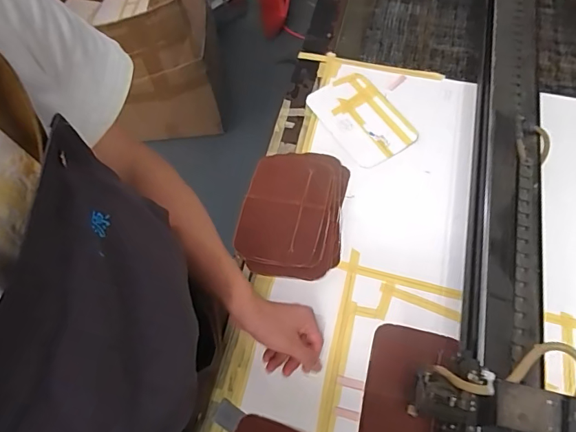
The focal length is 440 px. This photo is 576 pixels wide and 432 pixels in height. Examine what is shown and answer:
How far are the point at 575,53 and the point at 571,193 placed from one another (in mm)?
287

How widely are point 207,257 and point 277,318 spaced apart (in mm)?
128

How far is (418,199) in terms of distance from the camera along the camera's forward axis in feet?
2.396

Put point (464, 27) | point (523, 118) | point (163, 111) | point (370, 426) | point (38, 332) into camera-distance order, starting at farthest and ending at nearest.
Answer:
1. point (163, 111)
2. point (464, 27)
3. point (523, 118)
4. point (370, 426)
5. point (38, 332)

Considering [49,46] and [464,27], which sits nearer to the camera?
[49,46]

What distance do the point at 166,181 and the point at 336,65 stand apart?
0.519 meters

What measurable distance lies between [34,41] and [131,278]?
6.86 inches

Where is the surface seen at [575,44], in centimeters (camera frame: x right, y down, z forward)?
(57.1, -34.1, 86.3)

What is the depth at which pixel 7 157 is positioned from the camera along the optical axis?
10.00 inches

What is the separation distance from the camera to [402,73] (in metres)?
0.847

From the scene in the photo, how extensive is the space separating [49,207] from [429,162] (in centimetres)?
62.8

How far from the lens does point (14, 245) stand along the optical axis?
25.5cm

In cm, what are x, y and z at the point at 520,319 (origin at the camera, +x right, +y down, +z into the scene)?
(27.8, 12.4, 52.0)

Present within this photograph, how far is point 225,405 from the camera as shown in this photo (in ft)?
1.969

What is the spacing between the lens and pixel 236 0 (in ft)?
5.997

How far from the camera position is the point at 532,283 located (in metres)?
0.545

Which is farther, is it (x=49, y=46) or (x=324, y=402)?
(x=324, y=402)

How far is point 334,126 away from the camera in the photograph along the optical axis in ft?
2.634

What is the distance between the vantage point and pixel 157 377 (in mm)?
353

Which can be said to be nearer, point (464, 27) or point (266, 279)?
point (266, 279)

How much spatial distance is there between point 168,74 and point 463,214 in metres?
1.008

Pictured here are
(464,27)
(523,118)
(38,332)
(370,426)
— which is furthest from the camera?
(464,27)

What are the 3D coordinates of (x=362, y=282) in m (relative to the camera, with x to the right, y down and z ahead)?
(0.114, 0.102, 0.672)
